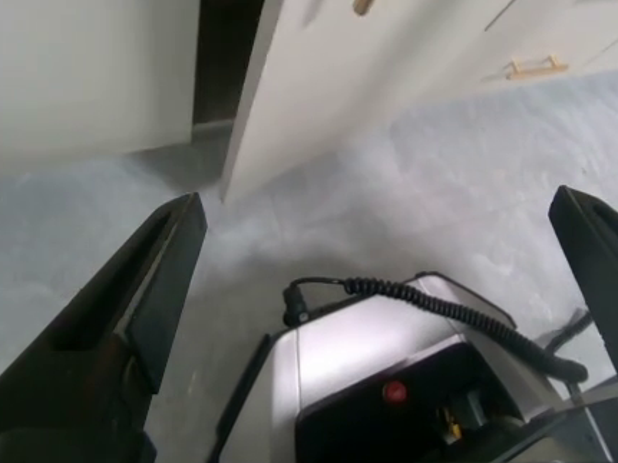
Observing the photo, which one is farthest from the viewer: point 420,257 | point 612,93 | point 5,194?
point 612,93

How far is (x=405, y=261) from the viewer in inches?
34.22

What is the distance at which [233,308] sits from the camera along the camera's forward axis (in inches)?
30.24

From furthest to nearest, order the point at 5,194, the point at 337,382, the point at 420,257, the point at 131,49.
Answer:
the point at 420,257 → the point at 5,194 → the point at 337,382 → the point at 131,49

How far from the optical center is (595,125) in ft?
3.595

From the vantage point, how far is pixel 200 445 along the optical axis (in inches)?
28.00

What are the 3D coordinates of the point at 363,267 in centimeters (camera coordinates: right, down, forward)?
(10.1, 6.5, 84.5)

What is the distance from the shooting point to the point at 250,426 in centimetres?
54.0

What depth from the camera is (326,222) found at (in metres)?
0.848

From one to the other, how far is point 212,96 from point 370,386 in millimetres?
452

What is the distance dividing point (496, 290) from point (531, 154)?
34.7 cm

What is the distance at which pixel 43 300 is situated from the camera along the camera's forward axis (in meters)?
0.698

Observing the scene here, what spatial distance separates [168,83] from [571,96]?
1003 millimetres

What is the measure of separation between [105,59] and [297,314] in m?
0.349

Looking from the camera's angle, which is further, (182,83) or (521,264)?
(521,264)

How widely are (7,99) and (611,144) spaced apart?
4.016 ft

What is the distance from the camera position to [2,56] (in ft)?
1.364

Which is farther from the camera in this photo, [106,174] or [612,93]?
[612,93]

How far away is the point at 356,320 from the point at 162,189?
0.403m

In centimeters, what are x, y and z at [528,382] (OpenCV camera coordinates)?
(29.3, 20.1, 59.4)

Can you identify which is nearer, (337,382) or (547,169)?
(337,382)

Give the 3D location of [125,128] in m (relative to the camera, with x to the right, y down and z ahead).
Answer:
(-0.238, -0.135, 0.619)

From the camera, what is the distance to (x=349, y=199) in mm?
871
